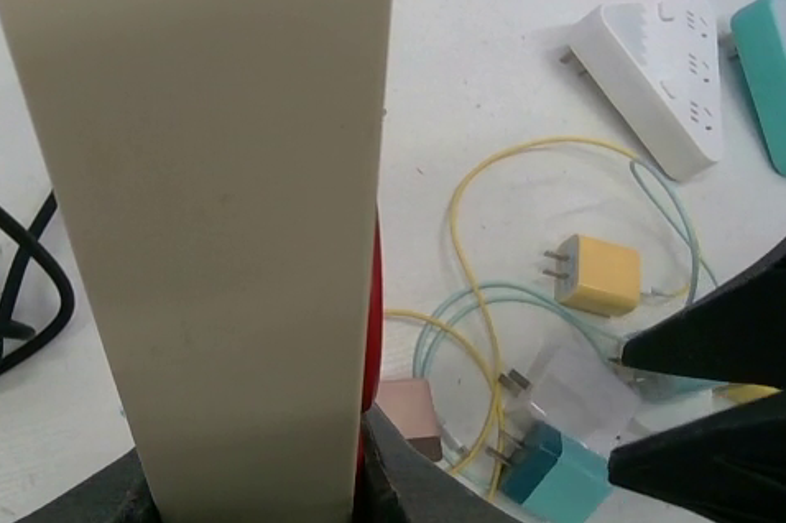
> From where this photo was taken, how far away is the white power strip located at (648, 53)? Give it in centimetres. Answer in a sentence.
The distance from the camera to the white power strip located at (648, 53) is 43.1 centimetres.
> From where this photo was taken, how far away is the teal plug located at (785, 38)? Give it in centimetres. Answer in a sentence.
The distance from the camera to the teal plug located at (785, 38) is 46.4 centimetres.
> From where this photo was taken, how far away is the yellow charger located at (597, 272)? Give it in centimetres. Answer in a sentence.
The distance from the camera to the yellow charger located at (597, 272) is 38.5 centimetres.
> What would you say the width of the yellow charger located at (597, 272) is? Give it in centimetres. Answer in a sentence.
The true width of the yellow charger located at (597, 272) is 5.0 centimetres.
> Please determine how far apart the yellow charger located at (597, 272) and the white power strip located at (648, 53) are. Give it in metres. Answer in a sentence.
A straight line from the yellow charger located at (597, 272) to the white power strip located at (648, 53) would be 0.167 metres long.
